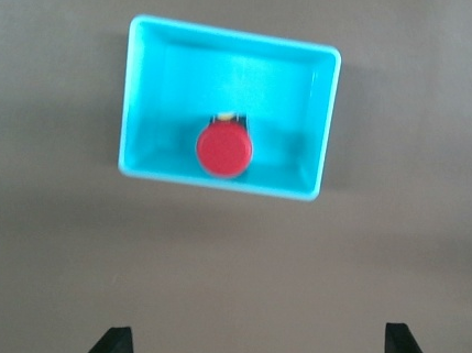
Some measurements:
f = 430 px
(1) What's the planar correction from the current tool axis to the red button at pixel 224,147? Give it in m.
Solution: Shift 0.033 metres left and 0.069 metres up.
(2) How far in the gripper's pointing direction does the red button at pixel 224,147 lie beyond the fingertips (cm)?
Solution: Roughly 13.4 centimetres ahead of the tips.
